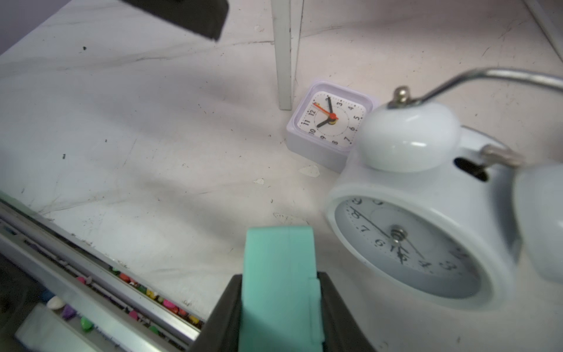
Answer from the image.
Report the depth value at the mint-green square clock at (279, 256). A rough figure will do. Estimated at 8 centimetres.
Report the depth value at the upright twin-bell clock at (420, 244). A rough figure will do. Estimated at 10 centimetres.
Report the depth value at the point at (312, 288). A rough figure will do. Estimated at 8 centimetres.
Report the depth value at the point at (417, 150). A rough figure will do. Estimated at 7 centimetres.
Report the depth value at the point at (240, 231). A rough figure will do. Estimated at 16 centimetres.
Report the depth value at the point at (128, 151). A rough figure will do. Estimated at 20 centimetres.
